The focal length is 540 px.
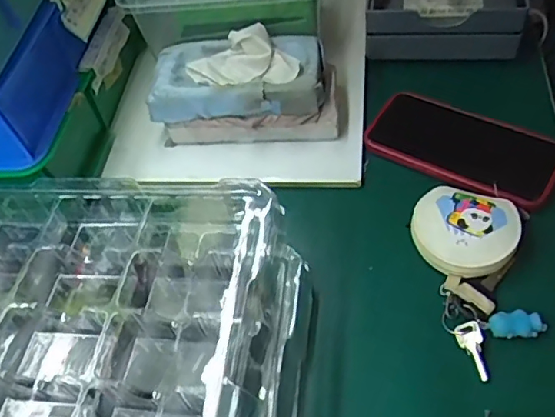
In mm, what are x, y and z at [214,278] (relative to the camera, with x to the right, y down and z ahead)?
(-41, 47, 360)

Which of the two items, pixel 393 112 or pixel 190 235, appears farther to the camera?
pixel 393 112

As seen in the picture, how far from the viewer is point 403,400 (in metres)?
0.384

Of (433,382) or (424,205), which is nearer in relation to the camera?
(433,382)

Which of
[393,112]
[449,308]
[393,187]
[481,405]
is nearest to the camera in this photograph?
[481,405]

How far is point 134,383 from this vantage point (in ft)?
1.062

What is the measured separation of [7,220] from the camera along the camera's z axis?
0.424 metres

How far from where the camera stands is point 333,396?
39.0 centimetres

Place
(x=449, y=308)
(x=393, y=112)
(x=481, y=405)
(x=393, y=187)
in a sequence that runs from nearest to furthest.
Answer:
(x=481, y=405) < (x=449, y=308) < (x=393, y=187) < (x=393, y=112)

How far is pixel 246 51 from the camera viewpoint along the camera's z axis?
19.93 inches

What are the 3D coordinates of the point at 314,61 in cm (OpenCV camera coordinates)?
(3.4, -13.5, 50.1)

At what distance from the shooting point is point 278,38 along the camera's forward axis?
1.686ft

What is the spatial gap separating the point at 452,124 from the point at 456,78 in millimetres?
56

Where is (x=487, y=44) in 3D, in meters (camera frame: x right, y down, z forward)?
(0.208, -0.162, 0.538)

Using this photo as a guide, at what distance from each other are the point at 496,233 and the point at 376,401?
156 mm

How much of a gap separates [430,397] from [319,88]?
10.62 inches

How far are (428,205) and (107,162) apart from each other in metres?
0.324

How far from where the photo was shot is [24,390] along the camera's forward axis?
323mm

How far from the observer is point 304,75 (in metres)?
0.482

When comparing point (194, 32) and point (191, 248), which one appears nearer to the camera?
point (191, 248)

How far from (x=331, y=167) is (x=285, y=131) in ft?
0.213

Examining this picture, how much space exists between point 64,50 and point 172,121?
0.372 ft

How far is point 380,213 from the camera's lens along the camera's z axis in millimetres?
476
